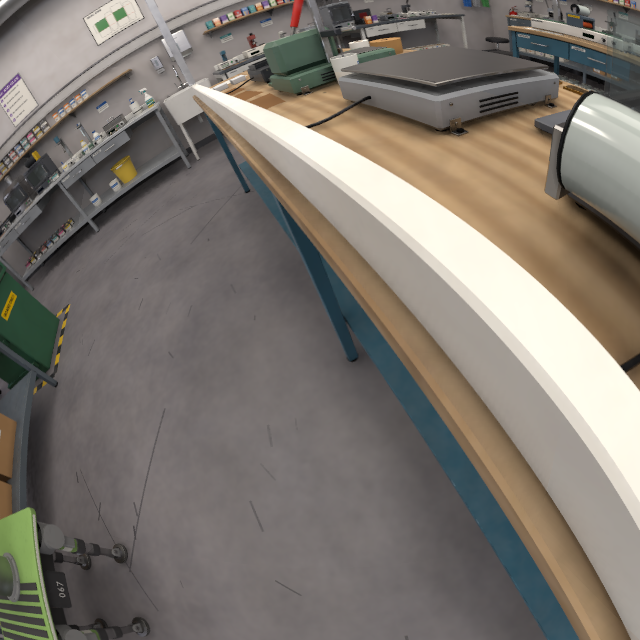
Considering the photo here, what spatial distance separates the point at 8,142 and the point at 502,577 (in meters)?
5.620

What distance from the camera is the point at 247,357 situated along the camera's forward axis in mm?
1370

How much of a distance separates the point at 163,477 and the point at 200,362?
1.876 ft

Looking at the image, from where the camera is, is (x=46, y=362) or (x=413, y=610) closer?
(x=413, y=610)

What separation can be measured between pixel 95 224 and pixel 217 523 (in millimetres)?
3711

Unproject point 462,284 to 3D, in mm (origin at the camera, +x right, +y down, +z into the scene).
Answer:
(68, -17, 139)

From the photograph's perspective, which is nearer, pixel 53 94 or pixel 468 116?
pixel 468 116

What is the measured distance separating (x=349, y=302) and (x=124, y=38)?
4.173 m

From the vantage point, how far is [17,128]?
2.093 metres

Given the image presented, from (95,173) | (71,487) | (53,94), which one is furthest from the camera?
(95,173)

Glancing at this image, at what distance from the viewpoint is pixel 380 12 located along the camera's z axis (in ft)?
9.713

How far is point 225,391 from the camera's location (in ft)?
4.260

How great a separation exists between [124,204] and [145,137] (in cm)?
92.5

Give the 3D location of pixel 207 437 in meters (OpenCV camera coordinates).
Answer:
(-0.466, 0.486, 1.191)

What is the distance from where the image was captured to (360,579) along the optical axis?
748mm

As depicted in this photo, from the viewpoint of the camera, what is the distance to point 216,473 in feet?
3.572

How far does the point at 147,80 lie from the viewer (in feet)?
8.742

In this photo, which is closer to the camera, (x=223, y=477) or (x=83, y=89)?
(x=223, y=477)

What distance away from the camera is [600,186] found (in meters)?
0.124

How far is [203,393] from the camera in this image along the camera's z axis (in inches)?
52.13

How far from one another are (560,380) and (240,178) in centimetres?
244.9

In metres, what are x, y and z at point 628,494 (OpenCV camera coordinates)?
(0.116, 0.066, 0.064)

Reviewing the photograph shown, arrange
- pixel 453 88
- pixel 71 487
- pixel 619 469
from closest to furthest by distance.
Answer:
pixel 619 469, pixel 453 88, pixel 71 487
